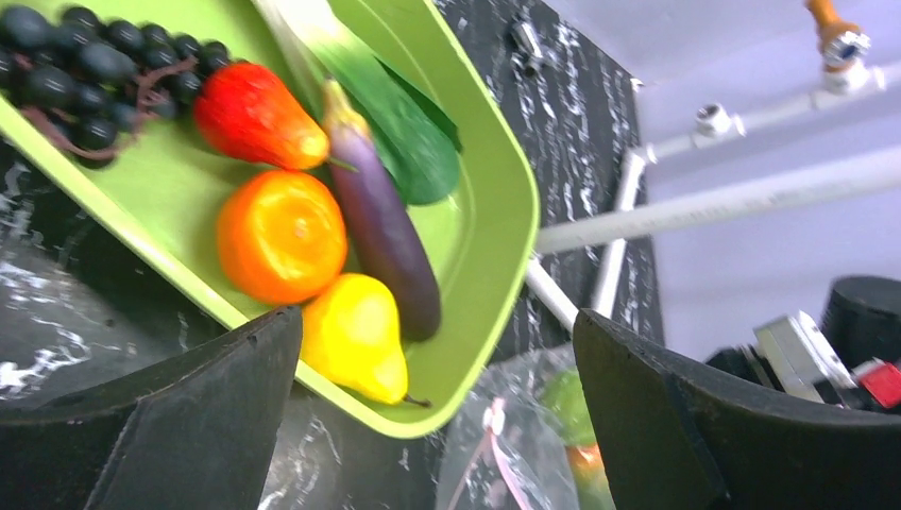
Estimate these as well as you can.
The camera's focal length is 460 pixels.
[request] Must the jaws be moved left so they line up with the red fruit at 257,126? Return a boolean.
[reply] True
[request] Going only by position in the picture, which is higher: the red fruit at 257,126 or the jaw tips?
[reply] The red fruit at 257,126
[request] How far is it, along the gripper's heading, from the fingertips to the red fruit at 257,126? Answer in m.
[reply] 0.143
